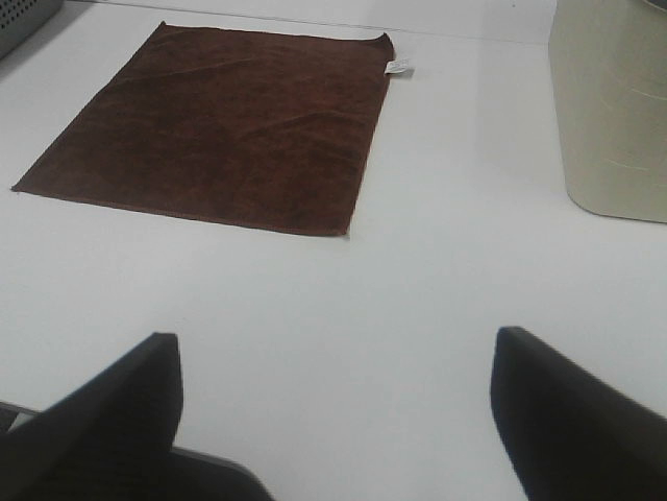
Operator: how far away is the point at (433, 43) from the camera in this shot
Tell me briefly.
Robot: Somewhere near 67.3 centimetres.
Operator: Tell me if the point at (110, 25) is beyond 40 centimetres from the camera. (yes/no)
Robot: Yes.
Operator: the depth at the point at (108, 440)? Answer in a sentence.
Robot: Its depth is about 8.4 centimetres.
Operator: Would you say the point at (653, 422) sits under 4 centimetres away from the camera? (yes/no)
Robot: No.
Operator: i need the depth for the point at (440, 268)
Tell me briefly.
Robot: Close to 44.4 centimetres.
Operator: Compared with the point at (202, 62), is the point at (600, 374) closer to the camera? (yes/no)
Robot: Yes.
